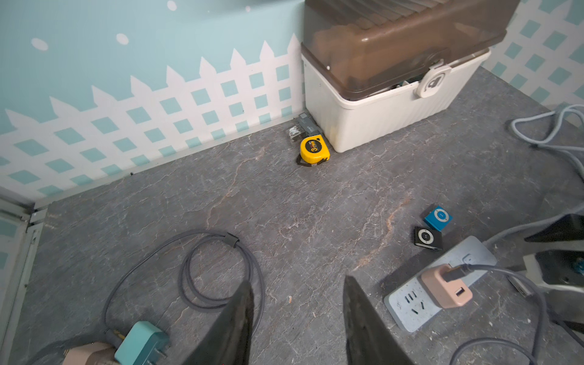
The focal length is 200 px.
> With 55 millimetres more along my pointing direction, would I still be short of the grey power strip? Format: JSON
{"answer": true}
> Tell me which way, left or right, the TCP should go for the brown lid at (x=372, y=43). Format: JSON
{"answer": "right"}
> Is the teal plastic charger cube at (x=144, y=342) less than 400 millimetres from where the fingers end? Format: JSON
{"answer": true}
> left or right for the grey power strip
Format: JSON
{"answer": "right"}
> After a 100 millimetres push forward along its pointing axis, is the end effector still shy of the brown lid? Format: JSON
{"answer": true}
> For the tool to point directly at the grey power strip, does it move up or down in the camera picture? Format: JSON
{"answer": "down"}
